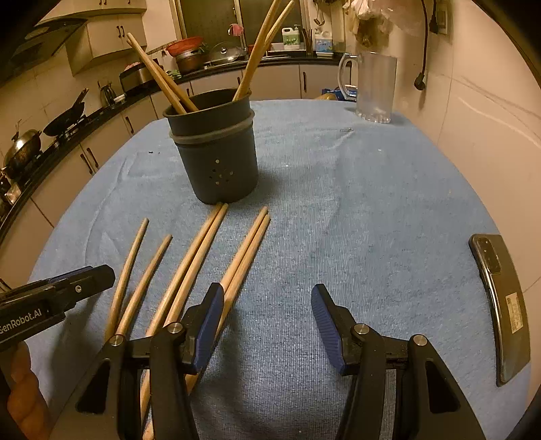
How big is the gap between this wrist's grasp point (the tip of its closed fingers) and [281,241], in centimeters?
5.1

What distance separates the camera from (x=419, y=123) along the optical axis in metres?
0.447

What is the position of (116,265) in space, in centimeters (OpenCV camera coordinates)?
(-15.0, 3.2, 16.7)

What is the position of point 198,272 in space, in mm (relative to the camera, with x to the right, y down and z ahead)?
(-54, 31, 156)

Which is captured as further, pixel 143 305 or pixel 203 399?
pixel 143 305

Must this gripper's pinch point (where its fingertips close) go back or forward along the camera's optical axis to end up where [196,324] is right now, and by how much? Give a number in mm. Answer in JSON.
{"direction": "back", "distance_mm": 49}

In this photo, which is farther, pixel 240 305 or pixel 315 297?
pixel 240 305

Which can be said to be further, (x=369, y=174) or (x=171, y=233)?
(x=369, y=174)

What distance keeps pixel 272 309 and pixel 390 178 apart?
0.654ft

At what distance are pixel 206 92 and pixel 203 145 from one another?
0.079m

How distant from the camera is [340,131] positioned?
295mm

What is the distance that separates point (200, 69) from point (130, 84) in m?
0.617

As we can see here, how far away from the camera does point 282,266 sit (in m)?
0.154

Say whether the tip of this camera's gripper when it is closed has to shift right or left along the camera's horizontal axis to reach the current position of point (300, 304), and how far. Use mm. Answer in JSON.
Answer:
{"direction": "right", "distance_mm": 22}

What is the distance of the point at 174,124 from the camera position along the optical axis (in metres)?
0.139

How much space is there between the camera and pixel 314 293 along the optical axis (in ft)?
0.384

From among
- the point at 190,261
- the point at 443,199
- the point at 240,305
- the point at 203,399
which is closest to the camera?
the point at 203,399

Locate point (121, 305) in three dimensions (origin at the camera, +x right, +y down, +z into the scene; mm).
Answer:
(-126, 62, 140)

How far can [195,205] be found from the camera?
0.686 feet

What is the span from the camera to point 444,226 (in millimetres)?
158

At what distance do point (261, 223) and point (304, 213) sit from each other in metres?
0.041

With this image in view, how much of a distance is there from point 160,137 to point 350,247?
1.405ft

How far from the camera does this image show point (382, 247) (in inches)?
6.05

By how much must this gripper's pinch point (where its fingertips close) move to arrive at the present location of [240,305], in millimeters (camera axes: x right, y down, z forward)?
(-19, 13, 8)

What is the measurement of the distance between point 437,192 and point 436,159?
0.105 meters

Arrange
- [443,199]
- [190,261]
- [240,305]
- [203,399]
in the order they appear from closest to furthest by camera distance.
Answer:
1. [203,399]
2. [240,305]
3. [190,261]
4. [443,199]

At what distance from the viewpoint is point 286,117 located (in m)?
0.348
